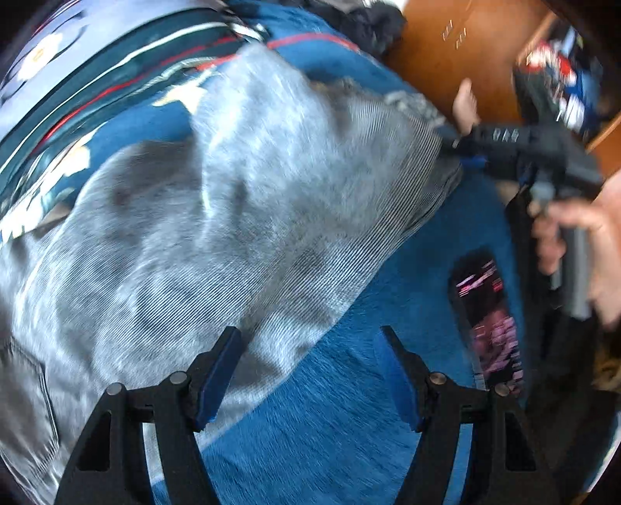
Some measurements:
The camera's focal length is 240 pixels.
Which is nearer to us in this shot, point <431, 261> or point <161, 207>? Point <161, 207> is the nearer one.
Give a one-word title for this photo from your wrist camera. Laundry
What distance separates the blue blanket at <334, 408> from the camera, in inches? Around 4.8 inches.
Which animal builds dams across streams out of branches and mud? The beaver
Need depth of the dark phone at <489, 323> from the camera. I need it in inches. Estimated at 6.1 inches.
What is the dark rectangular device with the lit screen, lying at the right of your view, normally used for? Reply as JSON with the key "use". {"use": "making calls, sending messages and using apps"}
Is point <165, 394> nearer to the point the photo was taken from than point <365, 425>? Reply YES or NO. YES
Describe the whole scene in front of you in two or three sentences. A crumpled grey garment is spread over soft blue fabric, with patterned fabric showing at the upper left. Two black gripper fingers with blue pads reach in from the bottom edge. On the right, a person's hand holds a black and grey handheld device near a phone with a lit screen.
